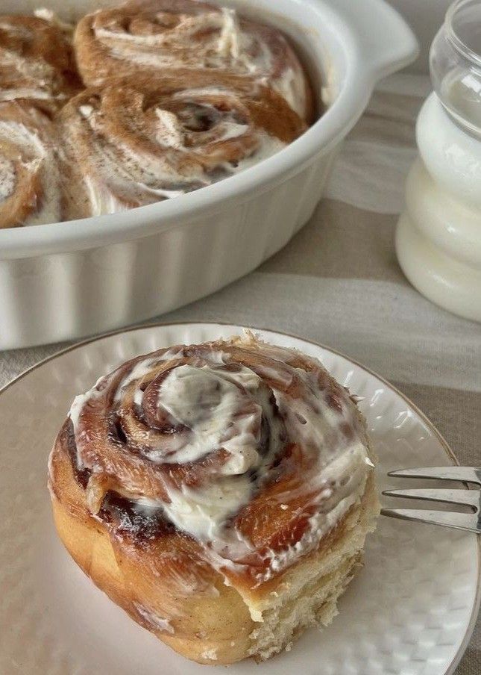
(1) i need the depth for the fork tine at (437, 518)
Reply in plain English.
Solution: Depth: 14.0 inches.
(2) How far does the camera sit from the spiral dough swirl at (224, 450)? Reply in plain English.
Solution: 12.6 inches from the camera.
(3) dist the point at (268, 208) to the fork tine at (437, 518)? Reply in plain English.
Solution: approx 5.5 inches
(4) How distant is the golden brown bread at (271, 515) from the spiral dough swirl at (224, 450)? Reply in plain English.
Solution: Close to 0.8 inches.
